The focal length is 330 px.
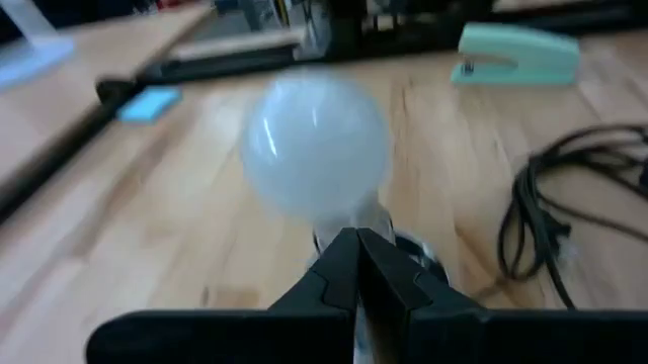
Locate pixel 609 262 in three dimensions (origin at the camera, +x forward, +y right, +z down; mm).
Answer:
(203, 177, 49)

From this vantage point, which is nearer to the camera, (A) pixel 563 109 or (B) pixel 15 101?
(A) pixel 563 109

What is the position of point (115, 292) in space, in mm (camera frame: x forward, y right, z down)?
(263, -171, 87)

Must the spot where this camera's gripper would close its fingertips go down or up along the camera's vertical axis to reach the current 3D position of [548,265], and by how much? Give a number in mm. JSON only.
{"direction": "down", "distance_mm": 31}

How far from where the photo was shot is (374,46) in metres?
0.45

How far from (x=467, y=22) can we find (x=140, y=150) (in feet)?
1.50

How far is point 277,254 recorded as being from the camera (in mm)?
259

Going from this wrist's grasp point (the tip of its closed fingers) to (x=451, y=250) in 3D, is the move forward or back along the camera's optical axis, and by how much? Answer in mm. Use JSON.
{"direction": "forward", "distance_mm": 122}

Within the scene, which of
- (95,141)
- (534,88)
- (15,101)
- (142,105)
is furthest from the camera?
(15,101)

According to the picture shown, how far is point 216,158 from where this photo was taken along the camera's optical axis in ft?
1.21

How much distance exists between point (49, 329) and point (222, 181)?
0.18 m

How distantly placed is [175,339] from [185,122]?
0.46 metres

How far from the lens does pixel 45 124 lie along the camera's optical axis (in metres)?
0.53

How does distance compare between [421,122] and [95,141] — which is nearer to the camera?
[421,122]

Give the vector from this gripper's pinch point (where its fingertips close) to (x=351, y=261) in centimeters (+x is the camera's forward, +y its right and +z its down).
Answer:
(-3.1, -0.4, -0.1)

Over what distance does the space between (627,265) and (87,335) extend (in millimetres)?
368

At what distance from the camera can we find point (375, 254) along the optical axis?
84mm

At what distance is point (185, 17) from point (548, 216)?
929 mm

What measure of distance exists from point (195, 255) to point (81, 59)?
30.43 inches

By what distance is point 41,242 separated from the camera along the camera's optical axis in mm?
327

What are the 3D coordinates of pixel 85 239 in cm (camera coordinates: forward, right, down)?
(31.7, -23.6, 5.3)

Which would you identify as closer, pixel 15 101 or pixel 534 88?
pixel 534 88

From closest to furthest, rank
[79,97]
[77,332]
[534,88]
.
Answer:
1. [77,332]
2. [534,88]
3. [79,97]

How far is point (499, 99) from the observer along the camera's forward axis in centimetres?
34.5

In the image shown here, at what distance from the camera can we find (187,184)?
0.35 m

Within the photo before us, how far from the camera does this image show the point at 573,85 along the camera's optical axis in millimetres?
336

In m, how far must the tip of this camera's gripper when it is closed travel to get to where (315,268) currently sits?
0.04
